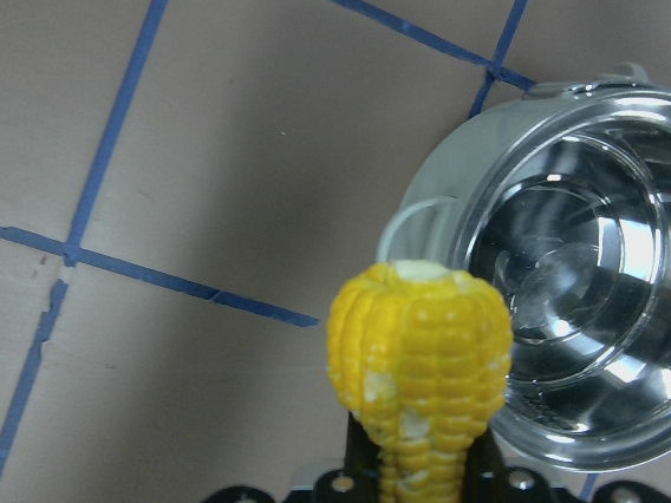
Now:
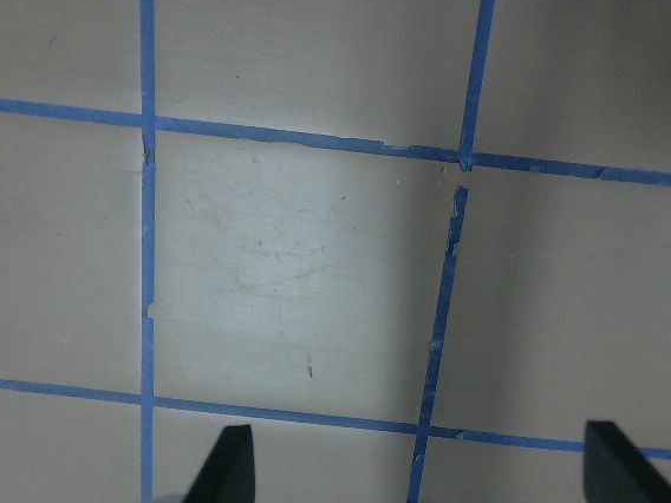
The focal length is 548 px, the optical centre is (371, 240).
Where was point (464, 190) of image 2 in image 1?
[64, 285]
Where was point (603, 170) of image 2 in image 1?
[216, 293]
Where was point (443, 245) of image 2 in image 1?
[30, 340]
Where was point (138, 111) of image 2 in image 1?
out of view
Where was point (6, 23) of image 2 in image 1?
out of view
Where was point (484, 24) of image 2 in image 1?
[112, 124]
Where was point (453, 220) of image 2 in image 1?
[44, 314]
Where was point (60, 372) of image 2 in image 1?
out of view
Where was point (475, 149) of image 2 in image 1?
[84, 246]
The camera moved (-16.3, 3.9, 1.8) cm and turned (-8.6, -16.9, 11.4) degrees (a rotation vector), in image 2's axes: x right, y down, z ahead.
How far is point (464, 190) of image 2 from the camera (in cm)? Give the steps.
In image 1: (64, 285)
Lens distortion: small
Without the rotation = (64, 285) rotated by (8.6, 16.9, -11.4) degrees = (257, 240)
Disparity in x = 257 - 464 = -207 px
Pixels from centre = 257 - 371 = -114 px
Depth = (focal length * move right - pixels from centre * move ahead) / disparity = (548 * (-16.3) - (-114) * 1.8) / (-207) = (-8932.4 - (-205.2)) / (-207) = -8727.2 / (-207) = 42.2 cm
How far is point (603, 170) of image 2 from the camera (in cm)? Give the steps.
In image 1: (216, 293)
Lens distortion: small
Without the rotation = (216, 293) rotated by (8.6, 16.9, -11.4) degrees = (386, 223)
Disparity in x = 386 - 603 = -217 px
Pixels from centre = 386 - 371 = 15 px
Depth = (focal length * move right - pixels from centre * move ahead) / disparity = (548 * (-16.3) - 15 * 1.8) / (-217) = (-8932.4 - 27) / (-217) = -8959.4 / (-217) = 41.3 cm
